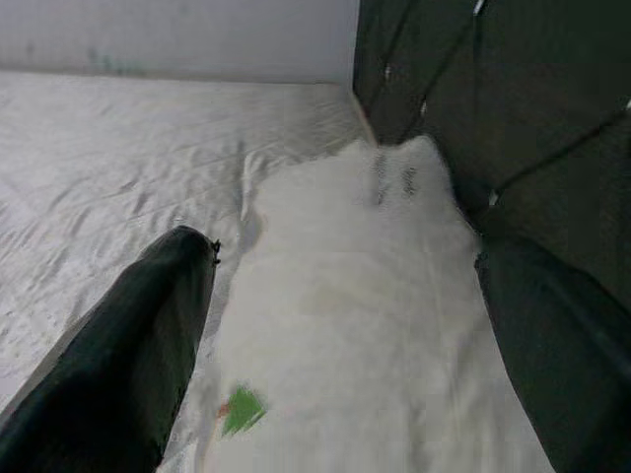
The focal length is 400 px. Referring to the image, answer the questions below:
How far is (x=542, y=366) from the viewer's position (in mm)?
77

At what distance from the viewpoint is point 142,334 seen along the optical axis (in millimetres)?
63

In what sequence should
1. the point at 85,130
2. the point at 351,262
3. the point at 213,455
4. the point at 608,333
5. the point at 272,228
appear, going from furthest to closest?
the point at 85,130
the point at 272,228
the point at 351,262
the point at 213,455
the point at 608,333

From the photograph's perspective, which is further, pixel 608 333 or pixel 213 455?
pixel 213 455

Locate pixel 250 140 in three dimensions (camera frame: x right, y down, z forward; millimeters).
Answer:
(-154, -227, 976)

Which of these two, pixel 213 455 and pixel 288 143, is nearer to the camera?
pixel 213 455

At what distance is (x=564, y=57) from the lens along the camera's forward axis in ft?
1.185

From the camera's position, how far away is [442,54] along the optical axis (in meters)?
0.613

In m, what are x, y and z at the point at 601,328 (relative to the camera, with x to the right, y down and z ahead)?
(0.046, 0.015, 0.064)

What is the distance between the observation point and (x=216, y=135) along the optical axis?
98.6 cm

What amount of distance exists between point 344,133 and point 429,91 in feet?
1.268

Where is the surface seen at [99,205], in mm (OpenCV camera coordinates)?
(-387, -52, 726)

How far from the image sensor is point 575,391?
69 millimetres

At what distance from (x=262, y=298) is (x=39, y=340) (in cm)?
30.9

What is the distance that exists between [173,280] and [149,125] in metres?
1.053

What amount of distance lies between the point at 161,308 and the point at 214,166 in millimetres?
834

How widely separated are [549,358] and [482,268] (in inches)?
1.29

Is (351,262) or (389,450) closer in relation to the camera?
(389,450)

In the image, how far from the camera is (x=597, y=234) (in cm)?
32.3

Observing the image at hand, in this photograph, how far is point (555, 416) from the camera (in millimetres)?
75

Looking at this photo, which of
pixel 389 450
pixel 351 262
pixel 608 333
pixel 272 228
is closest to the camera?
pixel 608 333

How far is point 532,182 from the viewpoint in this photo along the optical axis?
40.3 cm

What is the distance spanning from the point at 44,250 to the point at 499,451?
654mm
